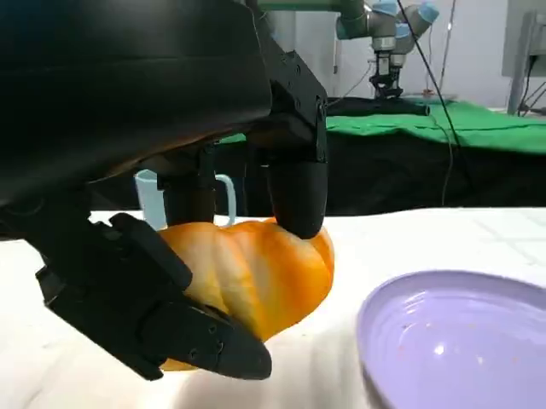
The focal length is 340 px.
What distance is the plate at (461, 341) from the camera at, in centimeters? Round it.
25 cm or so.
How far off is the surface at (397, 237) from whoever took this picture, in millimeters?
444 mm, roughly.
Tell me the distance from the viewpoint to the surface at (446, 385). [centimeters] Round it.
Its depth is about 22 cm.
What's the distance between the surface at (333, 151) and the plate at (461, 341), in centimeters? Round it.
roughly 53 cm
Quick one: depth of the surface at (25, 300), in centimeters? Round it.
Depth: 31 cm.
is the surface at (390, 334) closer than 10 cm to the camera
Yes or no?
no
